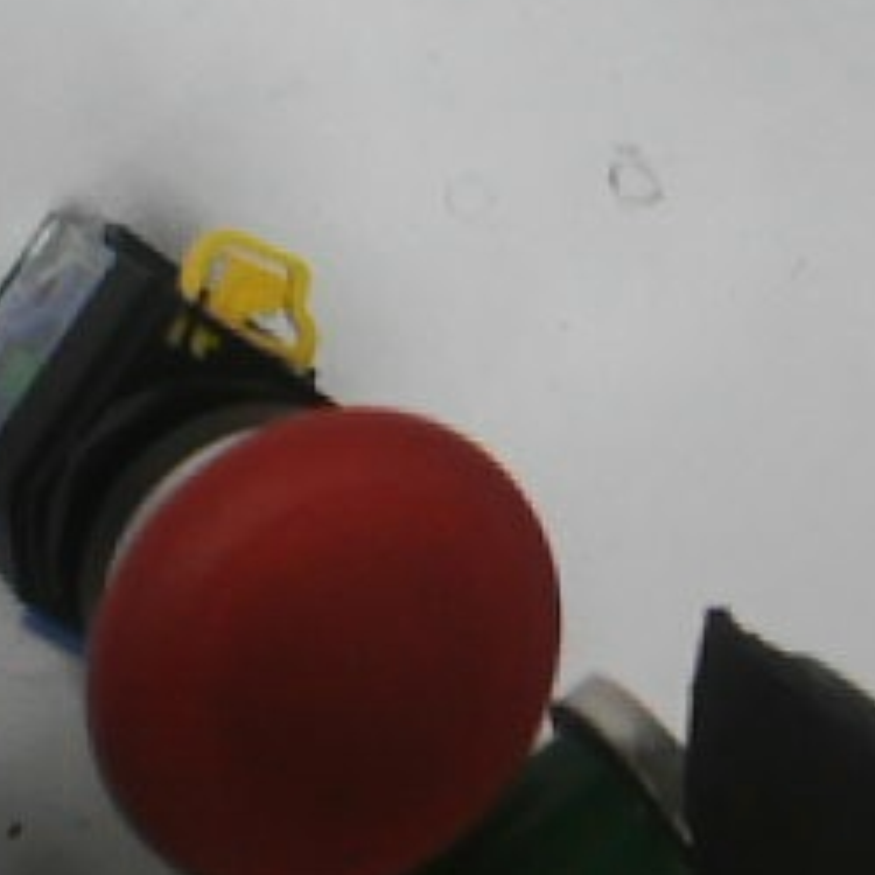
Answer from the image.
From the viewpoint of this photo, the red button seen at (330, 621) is 13 cm away.
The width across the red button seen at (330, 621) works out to 4 cm.
